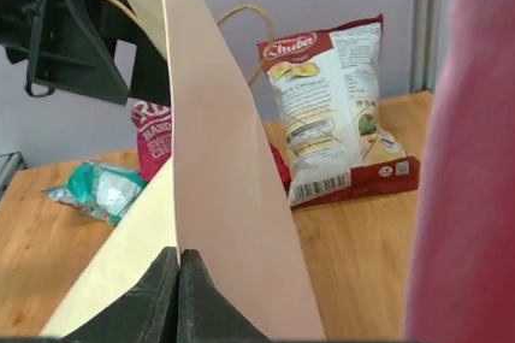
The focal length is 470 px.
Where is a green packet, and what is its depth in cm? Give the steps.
Pixel: (101, 189)
Opposite edges: (84, 212), (104, 163)
Size in the image = sqrt((104 - 84)^2 + (212 - 163)^2) = 53 px
Actual size: about 7.6 cm
Depth = focal length * actual size / size in the image = 470 * 7.6 / 53 = 67.4 cm
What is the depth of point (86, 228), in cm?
65.0
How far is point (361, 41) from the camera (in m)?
0.612
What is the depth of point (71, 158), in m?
0.895
